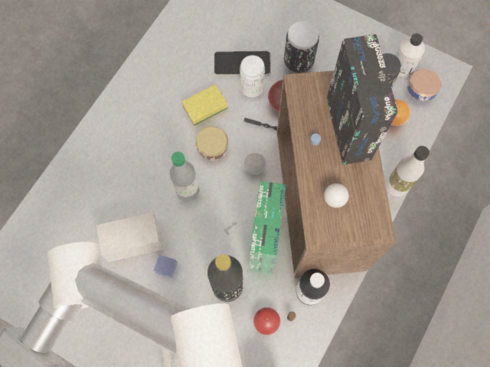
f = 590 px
For the spot at pixel <232, 293> versus the sponge at <204, 104>, closer to the camera is the spot at pixel <232, 293>.
For the jar at <252, 76> versus the spot at pixel <40, 63>, closer to the camera is the jar at <252, 76>.
For the bottle at <407, 172> versus the spot at pixel <485, 14>, closer to the camera is the bottle at <407, 172>.
Between the spot at pixel <461, 312> and the ball at <255, 164>, the lens is nearest to the ball at <255, 164>.
The depth of the spot at pixel <285, 115> is 4.8 feet.
